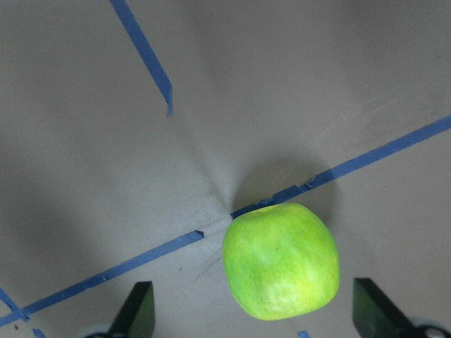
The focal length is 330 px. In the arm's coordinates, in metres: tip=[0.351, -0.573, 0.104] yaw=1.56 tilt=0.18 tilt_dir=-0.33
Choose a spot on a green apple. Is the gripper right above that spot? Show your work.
Green apple: at (280, 260)
Where the gripper would land: (249, 228)
Gap right in the picture ≈ 0.020 m
Gap up in the picture ≈ -0.015 m
Picture right, in the arm's axes = (cos(yaw), sin(yaw)) = (cos(1.56), sin(1.56)) = (0.011, 1.000)
Picture up, in the arm's axes = (-sin(yaw), cos(yaw)) = (-1.000, 0.011)
Move = gap right · picture right + gap up · picture up = 0.020 · (0.011, 1.000) + (-0.015) · (-1.000, 0.011) = (0.015, 0.020) m
Goal = tip + move = (0.351, -0.573) + (0.015, 0.020) = (0.366, -0.553) m
Length of the move = √(0.015² + 0.020²) = 0.025 m
Lined up (within 0.02 m)? 0.025 ≥ 0.02, so no
